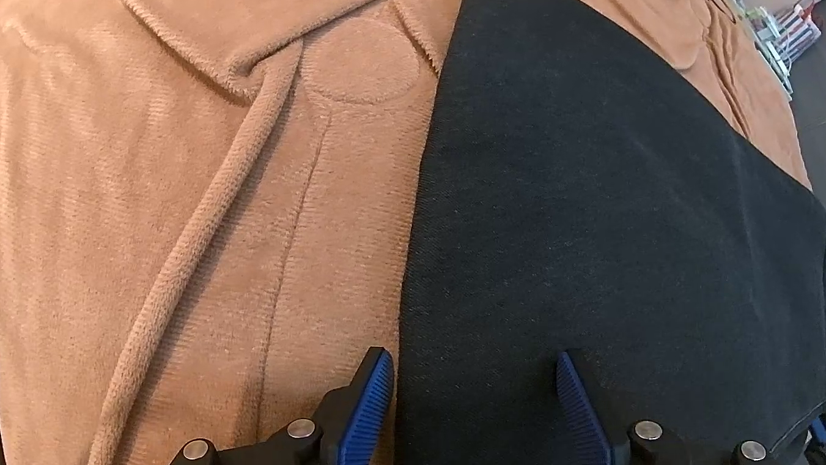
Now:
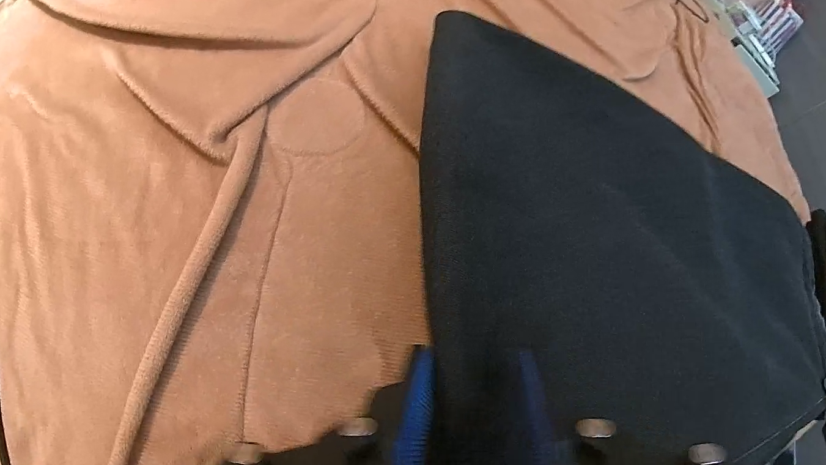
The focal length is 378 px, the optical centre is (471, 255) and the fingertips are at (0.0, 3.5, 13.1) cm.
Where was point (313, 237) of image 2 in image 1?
[355, 199]
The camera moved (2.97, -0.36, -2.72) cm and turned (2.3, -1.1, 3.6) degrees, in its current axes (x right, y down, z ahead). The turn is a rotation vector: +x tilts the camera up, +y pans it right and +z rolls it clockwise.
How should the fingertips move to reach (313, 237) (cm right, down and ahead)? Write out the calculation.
In image 1: (355, 199)
Lens distortion: too large to triangulate
Estimated depth: about 14.9 cm
Right of the camera: about -6.7 cm
Down from the camera: about -0.8 cm
From the fingertips = (right, down, depth) - fingertips = (-6.7, -0.8, 14.9) - (0.0, 3.5, 13.1) = (-6.7, -4.3, 1.8) cm
Is that point where the fingertips would close? no
